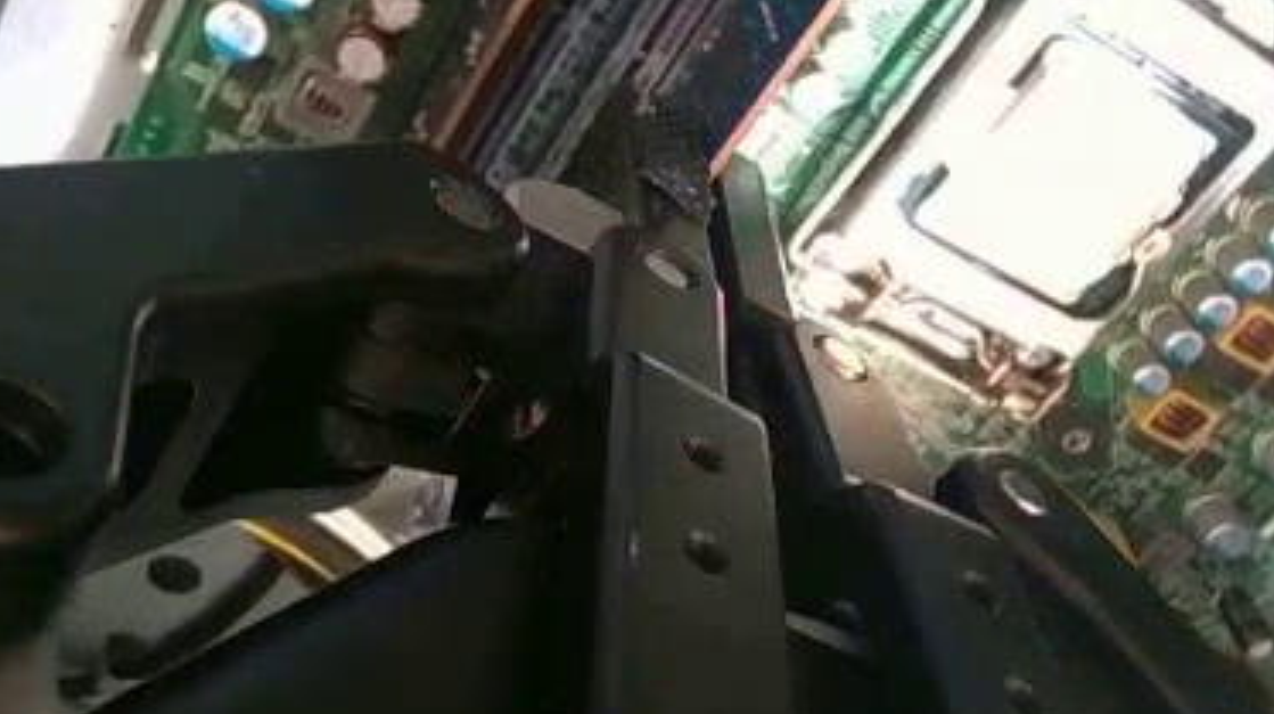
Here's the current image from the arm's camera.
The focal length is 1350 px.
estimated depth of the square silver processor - 18.9 cm
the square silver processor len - 6.5 cm
